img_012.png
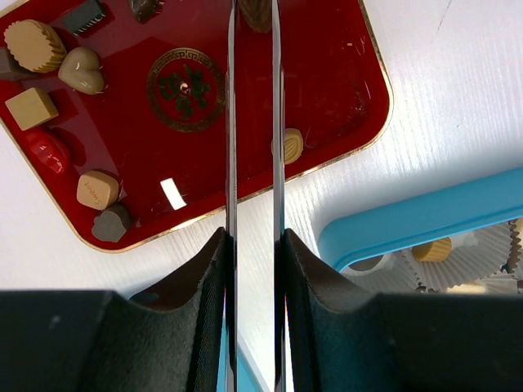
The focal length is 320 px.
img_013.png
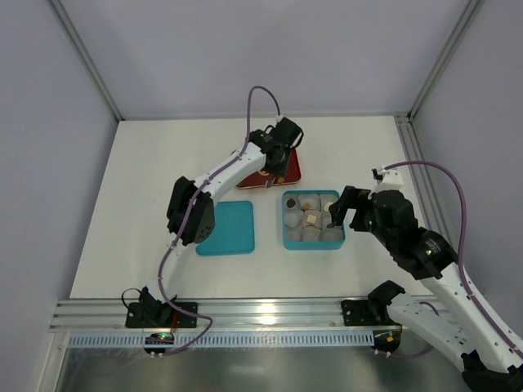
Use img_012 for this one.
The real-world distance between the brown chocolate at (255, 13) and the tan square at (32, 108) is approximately 15.7 cm.
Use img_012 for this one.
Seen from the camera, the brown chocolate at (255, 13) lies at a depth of 18.7 cm.
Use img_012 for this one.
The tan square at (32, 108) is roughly 2.6 cm across.
